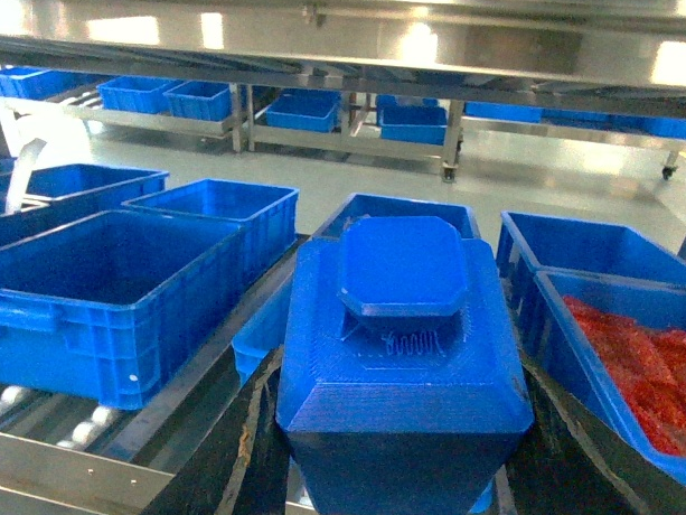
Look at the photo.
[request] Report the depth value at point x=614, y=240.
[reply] It's about 47.8 inches away.
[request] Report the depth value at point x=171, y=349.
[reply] It's about 25.9 inches away.
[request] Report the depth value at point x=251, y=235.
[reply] It's about 40.2 inches away.
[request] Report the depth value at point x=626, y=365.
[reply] It's about 26.2 inches away.
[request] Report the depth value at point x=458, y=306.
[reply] It's about 2.7 inches away.
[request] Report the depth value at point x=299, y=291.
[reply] It's about 3.4 inches away.
